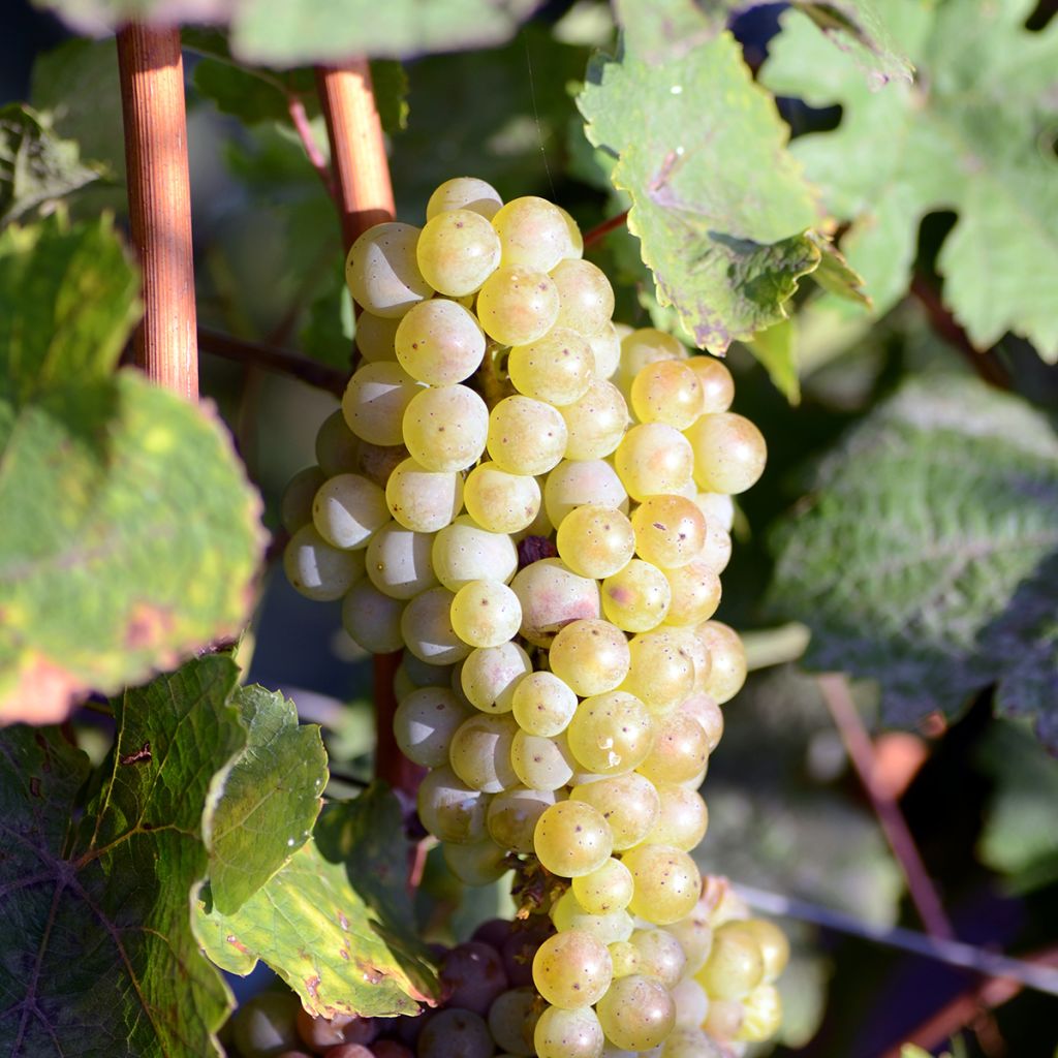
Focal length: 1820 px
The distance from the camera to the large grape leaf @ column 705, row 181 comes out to 13.8 inches.
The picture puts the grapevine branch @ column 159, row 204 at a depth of 11.5 inches.
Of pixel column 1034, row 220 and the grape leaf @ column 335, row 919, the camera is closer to the grape leaf @ column 335, row 919.
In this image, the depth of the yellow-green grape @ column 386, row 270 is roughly 11.9 inches.
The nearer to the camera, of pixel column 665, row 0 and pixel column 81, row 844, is pixel column 665, row 0.
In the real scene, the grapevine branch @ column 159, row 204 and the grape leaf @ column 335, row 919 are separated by 4.9 inches, point to point.
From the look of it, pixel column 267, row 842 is 11.4 inches from the camera.
